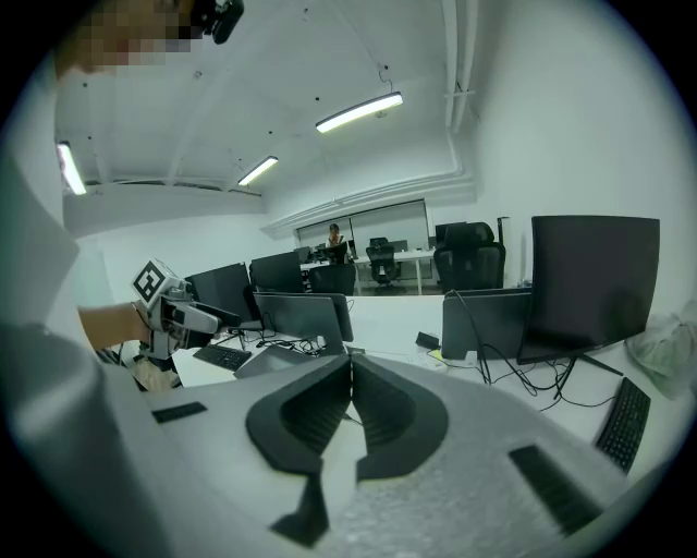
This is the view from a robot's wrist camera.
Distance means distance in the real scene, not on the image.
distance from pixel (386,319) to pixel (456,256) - 2 ft
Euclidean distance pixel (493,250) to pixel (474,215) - 8 ft
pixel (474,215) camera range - 8 ft
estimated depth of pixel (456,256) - 4 ft
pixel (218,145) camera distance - 7 ft
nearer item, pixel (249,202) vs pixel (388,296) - pixel (388,296)
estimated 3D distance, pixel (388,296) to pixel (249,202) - 17 ft
